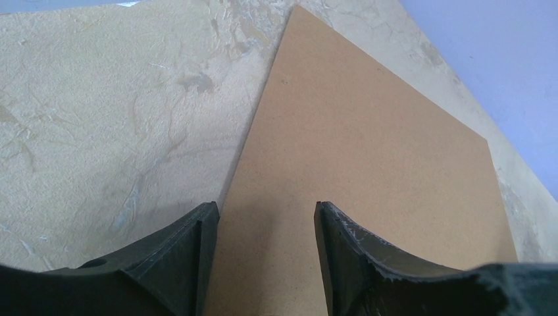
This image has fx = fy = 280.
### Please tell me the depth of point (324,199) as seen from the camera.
About 7.6 inches

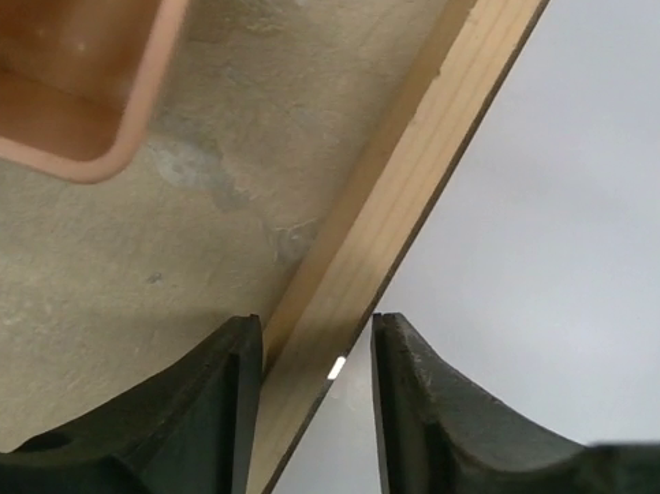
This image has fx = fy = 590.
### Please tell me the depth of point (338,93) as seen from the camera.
About 6.0 inches

